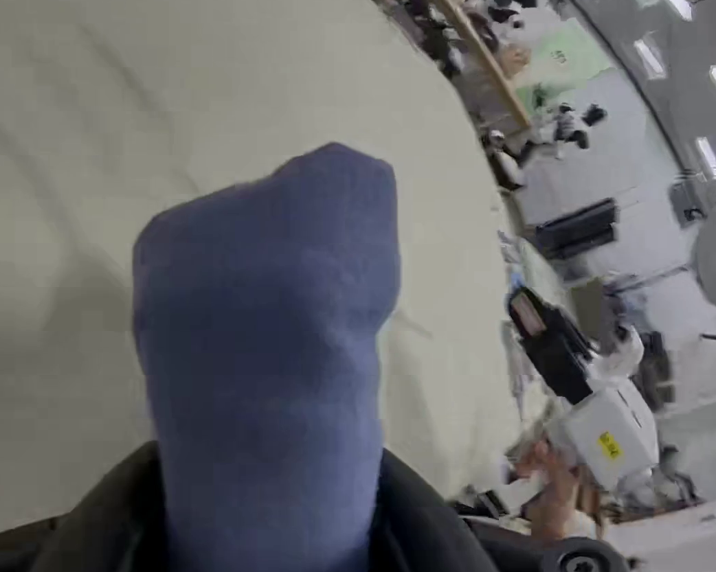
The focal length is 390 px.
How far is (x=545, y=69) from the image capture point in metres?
4.38

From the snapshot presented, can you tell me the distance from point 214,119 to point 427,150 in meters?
0.54

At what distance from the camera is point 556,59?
170.37 inches

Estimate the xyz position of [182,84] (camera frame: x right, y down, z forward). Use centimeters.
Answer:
(-14.0, -16.9, 27.3)

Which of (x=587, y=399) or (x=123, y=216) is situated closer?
(x=123, y=216)

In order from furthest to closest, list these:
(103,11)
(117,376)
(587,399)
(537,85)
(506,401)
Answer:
(537,85) → (506,401) → (587,399) → (103,11) → (117,376)

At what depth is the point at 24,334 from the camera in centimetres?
14.6

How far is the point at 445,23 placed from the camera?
12.732ft

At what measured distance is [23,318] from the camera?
0.15m

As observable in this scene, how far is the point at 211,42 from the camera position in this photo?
1.051 feet

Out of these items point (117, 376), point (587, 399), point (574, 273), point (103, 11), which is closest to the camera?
point (117, 376)

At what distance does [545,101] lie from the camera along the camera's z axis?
3870mm

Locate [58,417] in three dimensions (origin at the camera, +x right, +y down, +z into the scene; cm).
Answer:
(-14.7, 7.4, 15.3)

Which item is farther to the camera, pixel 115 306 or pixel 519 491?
pixel 519 491

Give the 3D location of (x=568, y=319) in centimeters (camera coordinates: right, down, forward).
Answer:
(21.7, 3.8, 37.4)

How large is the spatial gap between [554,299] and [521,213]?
9.291 ft

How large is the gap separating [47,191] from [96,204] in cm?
3.2

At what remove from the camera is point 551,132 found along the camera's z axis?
3.73 meters

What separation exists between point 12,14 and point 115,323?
0.781 feet

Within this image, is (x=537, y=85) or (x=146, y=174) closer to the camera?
(x=146, y=174)

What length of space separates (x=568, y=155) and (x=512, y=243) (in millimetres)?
4313

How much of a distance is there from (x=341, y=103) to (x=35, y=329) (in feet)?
1.56

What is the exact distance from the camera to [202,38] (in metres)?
0.31
